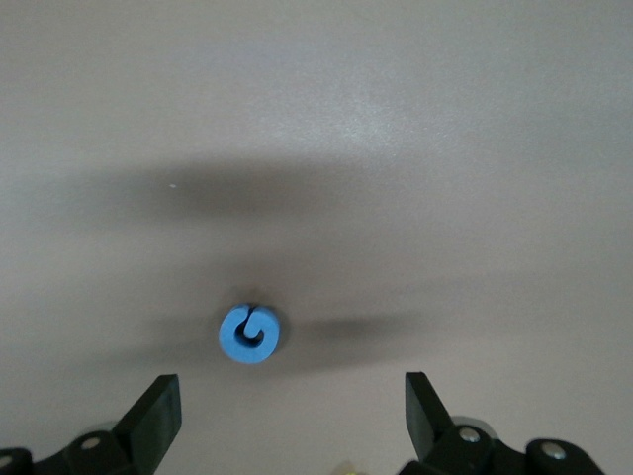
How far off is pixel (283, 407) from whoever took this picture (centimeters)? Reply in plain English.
In camera coordinates, pixel (283, 407) has a depth of 21.9 cm.
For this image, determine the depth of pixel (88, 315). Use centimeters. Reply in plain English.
Pixel (88, 315) is at a depth of 20.4 cm.
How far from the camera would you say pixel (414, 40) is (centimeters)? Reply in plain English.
In camera coordinates, pixel (414, 40) has a depth of 18.3 cm.
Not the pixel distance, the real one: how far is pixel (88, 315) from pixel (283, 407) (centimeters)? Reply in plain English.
As the crow flies, pixel (88, 315) to pixel (283, 407) is 11.8 cm.
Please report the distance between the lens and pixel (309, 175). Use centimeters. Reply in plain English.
Pixel (309, 175) sits 19.4 cm from the camera.
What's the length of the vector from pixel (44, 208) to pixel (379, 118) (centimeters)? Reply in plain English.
Measured in 3D, the distance from pixel (44, 208) to pixel (379, 118) is 17.4 cm.
